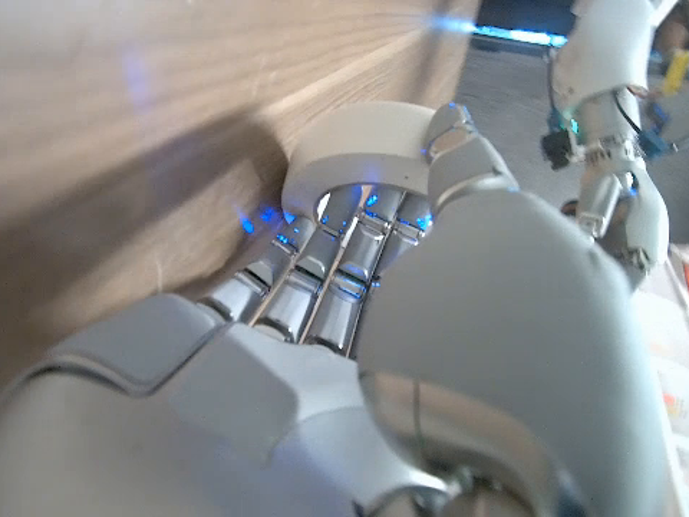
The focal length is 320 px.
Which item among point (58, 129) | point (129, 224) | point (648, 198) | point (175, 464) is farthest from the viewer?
point (648, 198)

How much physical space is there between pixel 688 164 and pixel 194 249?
2.502 meters

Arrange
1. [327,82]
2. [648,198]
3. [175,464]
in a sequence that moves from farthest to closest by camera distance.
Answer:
[648,198], [327,82], [175,464]

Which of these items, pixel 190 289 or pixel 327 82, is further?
pixel 327 82

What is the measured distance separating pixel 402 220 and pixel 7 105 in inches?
4.65

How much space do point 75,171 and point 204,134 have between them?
41 millimetres

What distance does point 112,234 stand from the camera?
3.36 inches

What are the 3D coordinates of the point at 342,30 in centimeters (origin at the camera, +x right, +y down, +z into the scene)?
(-0.1, -10.8, 16.8)

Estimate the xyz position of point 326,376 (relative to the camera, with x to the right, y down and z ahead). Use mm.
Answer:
(-4, 23, 65)

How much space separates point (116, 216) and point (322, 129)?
76 millimetres

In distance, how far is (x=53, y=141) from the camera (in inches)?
2.65

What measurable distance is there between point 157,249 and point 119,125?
0.115 ft

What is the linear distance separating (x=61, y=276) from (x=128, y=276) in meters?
0.018

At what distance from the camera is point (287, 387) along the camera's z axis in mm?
60

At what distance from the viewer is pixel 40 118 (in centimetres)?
6.4

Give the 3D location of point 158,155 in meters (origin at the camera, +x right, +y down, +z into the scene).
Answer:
(-0.054, -0.027, 0.091)

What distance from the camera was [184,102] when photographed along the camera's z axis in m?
0.094

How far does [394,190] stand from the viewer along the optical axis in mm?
129

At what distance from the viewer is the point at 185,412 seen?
0.053 metres

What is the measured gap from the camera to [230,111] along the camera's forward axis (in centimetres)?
11.2

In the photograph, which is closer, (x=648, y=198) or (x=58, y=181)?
(x=58, y=181)

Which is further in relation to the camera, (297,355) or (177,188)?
(177,188)

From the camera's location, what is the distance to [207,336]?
0.220ft
